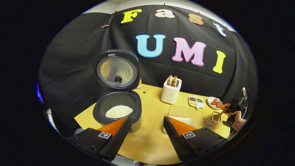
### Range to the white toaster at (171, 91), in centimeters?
Depth: 47.7 cm.

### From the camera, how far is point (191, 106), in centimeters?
It's roughly 47.8 cm from the lens.

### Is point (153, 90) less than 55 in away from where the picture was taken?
Yes.

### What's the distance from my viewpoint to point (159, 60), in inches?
Maybe 28.7 in.

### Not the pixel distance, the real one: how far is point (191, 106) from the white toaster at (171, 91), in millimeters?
About 238 mm, straight-line.

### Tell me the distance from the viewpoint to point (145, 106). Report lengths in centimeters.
About 50.2 cm.

